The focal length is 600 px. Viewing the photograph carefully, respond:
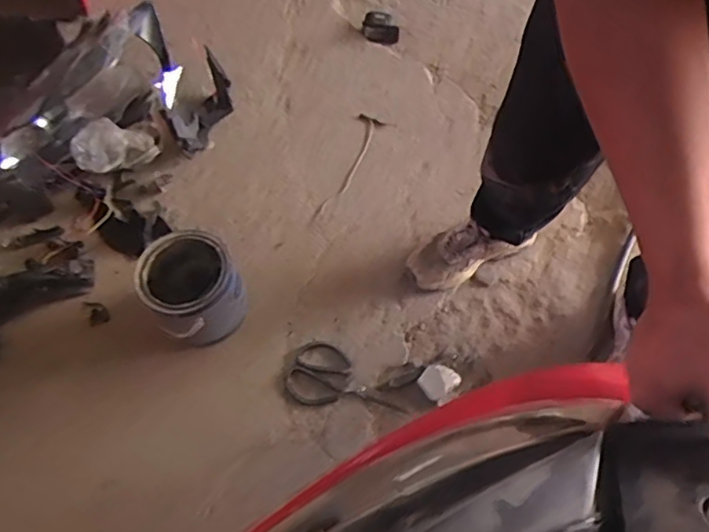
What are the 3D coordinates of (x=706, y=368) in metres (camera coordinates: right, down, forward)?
(0.216, 0.063, 0.352)

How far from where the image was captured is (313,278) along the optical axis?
119.8cm

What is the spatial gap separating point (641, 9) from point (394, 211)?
958 millimetres

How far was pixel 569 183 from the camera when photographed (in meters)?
0.849

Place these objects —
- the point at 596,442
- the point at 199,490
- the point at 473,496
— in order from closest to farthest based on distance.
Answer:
the point at 473,496
the point at 596,442
the point at 199,490

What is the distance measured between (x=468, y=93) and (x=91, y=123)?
0.819 m

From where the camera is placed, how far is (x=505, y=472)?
0.365m

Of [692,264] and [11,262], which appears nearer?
[692,264]

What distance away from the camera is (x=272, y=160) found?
52.76 inches

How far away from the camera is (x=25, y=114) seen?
47.25 inches

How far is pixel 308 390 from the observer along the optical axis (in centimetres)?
109.4

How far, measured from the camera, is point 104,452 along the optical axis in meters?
1.050

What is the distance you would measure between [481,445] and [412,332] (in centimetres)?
66.4

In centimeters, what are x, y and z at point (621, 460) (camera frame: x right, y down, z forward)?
(17.5, 12.8, 38.1)

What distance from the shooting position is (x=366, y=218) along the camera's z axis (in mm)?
1278

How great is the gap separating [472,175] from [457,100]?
214 millimetres

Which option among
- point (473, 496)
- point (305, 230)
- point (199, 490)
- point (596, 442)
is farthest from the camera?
point (305, 230)

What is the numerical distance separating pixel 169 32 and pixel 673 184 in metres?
1.290

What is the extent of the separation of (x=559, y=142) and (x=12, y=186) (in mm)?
1061

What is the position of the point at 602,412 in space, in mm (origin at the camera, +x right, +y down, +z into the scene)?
(205, 121, 480)

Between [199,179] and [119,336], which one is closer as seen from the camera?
[119,336]

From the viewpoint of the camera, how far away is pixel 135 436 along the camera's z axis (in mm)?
1058

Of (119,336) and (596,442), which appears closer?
(596,442)
